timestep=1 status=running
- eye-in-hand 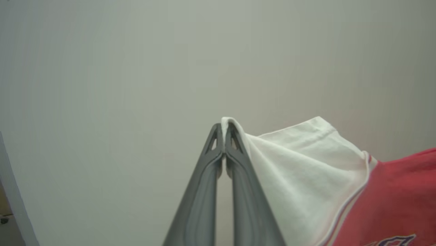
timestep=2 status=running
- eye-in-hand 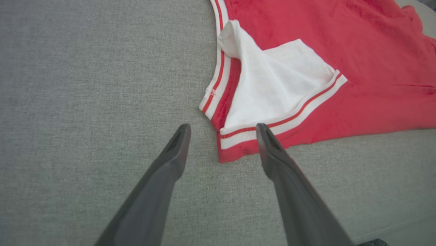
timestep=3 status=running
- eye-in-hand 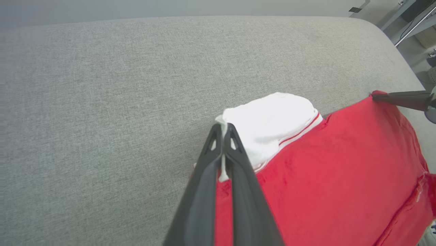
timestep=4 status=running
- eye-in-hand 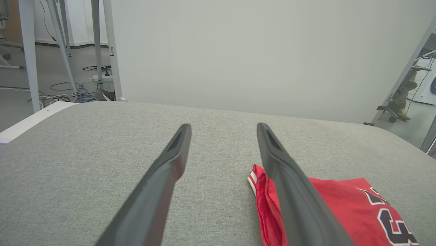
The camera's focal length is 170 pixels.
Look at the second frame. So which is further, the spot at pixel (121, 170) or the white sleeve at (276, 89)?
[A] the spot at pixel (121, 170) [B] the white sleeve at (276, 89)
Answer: B
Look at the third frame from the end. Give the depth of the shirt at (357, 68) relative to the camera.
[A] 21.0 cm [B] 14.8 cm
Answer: A
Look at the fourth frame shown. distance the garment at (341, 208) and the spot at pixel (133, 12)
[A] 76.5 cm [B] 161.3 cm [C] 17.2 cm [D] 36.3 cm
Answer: A
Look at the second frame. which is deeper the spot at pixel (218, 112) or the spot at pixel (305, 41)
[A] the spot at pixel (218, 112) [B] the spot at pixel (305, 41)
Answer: B
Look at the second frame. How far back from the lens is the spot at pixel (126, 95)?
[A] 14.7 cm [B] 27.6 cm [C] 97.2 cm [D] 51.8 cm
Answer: A
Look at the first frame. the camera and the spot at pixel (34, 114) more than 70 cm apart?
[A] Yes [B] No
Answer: B
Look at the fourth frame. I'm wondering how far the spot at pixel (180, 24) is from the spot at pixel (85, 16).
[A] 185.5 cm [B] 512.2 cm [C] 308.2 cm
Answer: C
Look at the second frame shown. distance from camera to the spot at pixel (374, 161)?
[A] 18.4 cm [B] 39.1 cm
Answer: A
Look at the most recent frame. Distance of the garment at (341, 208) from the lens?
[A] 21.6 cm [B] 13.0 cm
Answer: A
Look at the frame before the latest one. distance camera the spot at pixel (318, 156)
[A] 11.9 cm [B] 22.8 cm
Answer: B
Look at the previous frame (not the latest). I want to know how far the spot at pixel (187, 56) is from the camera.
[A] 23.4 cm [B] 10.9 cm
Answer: A
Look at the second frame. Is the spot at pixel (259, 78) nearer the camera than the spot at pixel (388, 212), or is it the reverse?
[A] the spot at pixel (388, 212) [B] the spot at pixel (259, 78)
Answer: B
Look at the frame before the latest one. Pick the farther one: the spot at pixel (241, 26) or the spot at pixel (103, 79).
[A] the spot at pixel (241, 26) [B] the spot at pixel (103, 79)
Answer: A
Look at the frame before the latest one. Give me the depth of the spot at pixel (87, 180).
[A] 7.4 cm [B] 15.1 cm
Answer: B
